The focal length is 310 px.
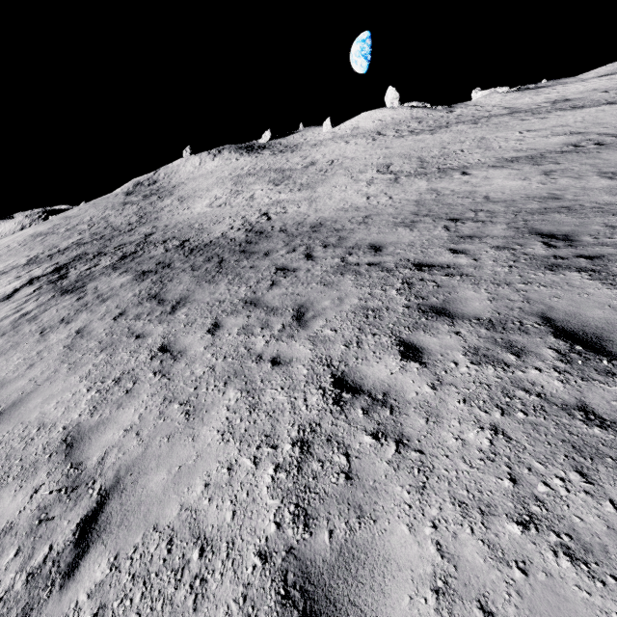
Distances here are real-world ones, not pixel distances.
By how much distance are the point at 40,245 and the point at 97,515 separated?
131 feet

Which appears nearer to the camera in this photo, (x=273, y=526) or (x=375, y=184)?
(x=273, y=526)

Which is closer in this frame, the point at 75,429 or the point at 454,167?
the point at 75,429

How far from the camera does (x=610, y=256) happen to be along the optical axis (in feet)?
17.6

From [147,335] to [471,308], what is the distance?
22.1 ft

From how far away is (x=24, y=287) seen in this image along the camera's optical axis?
16.0 m

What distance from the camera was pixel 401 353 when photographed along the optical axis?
169 inches

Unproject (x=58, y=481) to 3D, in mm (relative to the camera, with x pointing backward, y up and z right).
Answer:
(-3840, -2154, -3114)

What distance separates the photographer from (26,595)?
8.96 ft

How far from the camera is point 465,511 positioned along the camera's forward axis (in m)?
2.39

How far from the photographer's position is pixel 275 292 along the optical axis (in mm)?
7559

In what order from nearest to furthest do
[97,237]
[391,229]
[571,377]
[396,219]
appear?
[571,377] < [391,229] < [396,219] < [97,237]

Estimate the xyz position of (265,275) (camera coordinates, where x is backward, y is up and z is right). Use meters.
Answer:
(-8.99, 0.97, -1.25)

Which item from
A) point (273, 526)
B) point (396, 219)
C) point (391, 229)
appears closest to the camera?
point (273, 526)

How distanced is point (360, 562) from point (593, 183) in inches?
509

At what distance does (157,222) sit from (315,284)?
28158mm

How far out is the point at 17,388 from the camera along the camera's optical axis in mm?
6426

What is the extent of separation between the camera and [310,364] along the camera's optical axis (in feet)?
15.0

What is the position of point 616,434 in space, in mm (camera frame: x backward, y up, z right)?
(-2629, -1072, 2625)

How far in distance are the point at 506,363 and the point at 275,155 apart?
54.9m

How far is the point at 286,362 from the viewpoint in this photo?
4812mm

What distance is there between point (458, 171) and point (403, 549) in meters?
19.2
